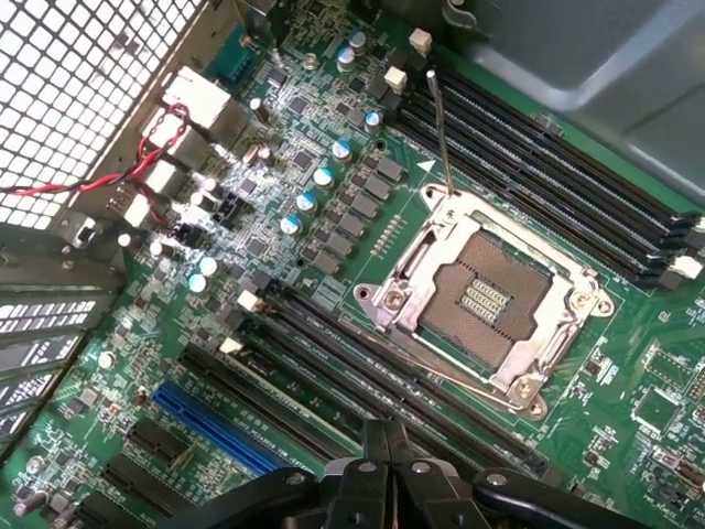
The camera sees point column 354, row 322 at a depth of 8 inches.
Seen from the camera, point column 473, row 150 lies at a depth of 8 inches.
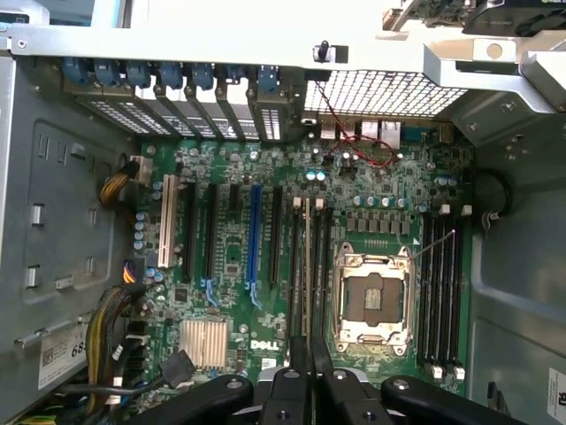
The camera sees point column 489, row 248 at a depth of 12 inches.
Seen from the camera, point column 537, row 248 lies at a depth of 10 inches.
